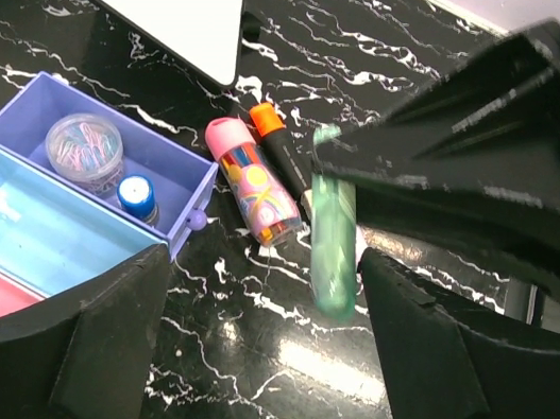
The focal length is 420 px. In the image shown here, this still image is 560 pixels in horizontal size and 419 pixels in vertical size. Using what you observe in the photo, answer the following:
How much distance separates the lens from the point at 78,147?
341 millimetres

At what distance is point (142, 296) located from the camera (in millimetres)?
119

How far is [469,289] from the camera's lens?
1.436 feet

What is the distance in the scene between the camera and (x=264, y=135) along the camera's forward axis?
1.408 feet

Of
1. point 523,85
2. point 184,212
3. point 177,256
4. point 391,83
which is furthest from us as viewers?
point 391,83

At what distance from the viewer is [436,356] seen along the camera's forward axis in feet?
0.295

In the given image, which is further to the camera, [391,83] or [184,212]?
[391,83]

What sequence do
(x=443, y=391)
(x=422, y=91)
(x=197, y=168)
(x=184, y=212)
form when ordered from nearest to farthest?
(x=443, y=391) → (x=422, y=91) → (x=184, y=212) → (x=197, y=168)

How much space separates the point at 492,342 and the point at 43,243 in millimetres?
372

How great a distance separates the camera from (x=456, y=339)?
0.081m

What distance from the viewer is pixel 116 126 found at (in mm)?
353

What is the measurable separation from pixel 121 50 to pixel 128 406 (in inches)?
16.43

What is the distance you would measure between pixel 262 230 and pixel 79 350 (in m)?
0.289

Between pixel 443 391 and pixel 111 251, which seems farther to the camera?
pixel 111 251

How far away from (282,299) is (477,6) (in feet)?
1.683

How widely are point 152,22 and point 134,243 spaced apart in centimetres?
18.9

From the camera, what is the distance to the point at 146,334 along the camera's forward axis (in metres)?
0.122

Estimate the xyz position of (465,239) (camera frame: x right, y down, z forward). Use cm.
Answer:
(6.1, 1.0, 13.7)

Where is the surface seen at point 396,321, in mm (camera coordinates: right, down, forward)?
(33, 31, 116)

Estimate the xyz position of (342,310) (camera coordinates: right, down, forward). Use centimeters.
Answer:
(1.9, 3.0, 12.5)

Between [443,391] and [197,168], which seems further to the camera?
[197,168]

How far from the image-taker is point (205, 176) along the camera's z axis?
1.083ft

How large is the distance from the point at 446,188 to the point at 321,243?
0.042 meters
